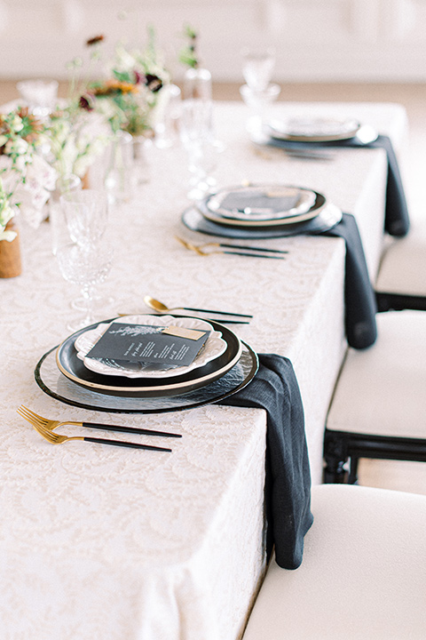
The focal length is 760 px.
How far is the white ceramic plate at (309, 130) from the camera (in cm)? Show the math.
Edge pixels: (269, 129), (359, 129)
Actual size ≈ 28.8 cm
Size in pixels = 359 - 269 = 90 px
Depth = focal length · actual size / size in pixels = 760 · 28.8 / 90 = 243.2 cm
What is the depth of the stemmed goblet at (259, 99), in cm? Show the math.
Edge pixels: (262, 54), (258, 143)
Actual size ≈ 29.6 cm
Size in pixels = √((262 - 258)² + (143 - 54)²) = 89 px
Depth = focal length · actual size / size in pixels = 760 · 29.6 / 89 = 252.8 cm
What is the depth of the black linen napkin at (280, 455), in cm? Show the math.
Edge pixels: (245, 387), (300, 564)
Actual size ≈ 26.4 cm
Size in pixels = √((300 - 245)² + (564 - 387)²) = 185 px
Depth = focal length · actual size / size in pixels = 760 · 26.4 / 185 = 108.5 cm
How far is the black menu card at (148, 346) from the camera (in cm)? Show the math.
Edge pixels: (97, 341), (201, 349)
Actual size ≈ 15.1 cm
Size in pixels = √((201 - 97)² + (349 - 341)²) = 104 px
Depth = focal length · actual size / size in pixels = 760 · 15.1 / 104 = 110.3 cm
